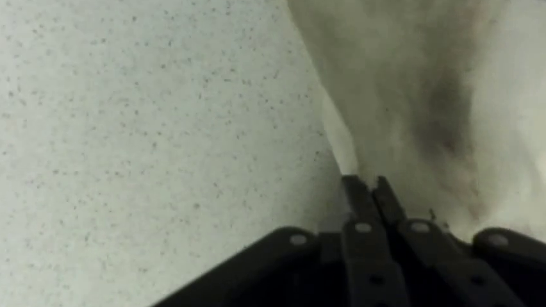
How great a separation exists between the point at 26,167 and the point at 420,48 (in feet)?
0.724

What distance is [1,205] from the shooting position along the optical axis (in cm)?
24.4

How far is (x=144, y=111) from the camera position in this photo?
0.248m

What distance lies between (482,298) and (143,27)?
199 millimetres

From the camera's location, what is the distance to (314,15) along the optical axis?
25.0 centimetres

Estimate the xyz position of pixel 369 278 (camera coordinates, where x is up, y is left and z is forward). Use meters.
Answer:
(-0.026, -0.020, 0.099)

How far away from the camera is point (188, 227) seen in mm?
276

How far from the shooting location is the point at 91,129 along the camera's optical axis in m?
0.244

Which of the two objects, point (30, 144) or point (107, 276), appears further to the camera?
point (107, 276)

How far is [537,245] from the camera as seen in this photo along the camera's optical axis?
11.9cm

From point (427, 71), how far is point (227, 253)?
0.160 metres

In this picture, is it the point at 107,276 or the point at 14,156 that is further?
the point at 107,276

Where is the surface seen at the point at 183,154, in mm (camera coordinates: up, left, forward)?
(-1, 50, 261)

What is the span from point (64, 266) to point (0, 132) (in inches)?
3.23

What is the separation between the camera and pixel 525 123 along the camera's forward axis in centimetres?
30.3

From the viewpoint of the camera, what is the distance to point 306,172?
28.5 cm

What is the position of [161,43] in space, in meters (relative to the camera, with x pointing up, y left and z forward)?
(0.056, 0.057, 0.239)

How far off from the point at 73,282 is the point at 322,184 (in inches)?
6.12

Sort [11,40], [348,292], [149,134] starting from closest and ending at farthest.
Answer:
1. [348,292]
2. [11,40]
3. [149,134]

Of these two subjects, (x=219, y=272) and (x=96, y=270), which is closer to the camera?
(x=219, y=272)

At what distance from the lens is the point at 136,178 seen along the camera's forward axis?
0.258 m

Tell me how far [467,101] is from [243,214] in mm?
151

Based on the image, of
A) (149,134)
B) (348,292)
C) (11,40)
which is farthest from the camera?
(149,134)
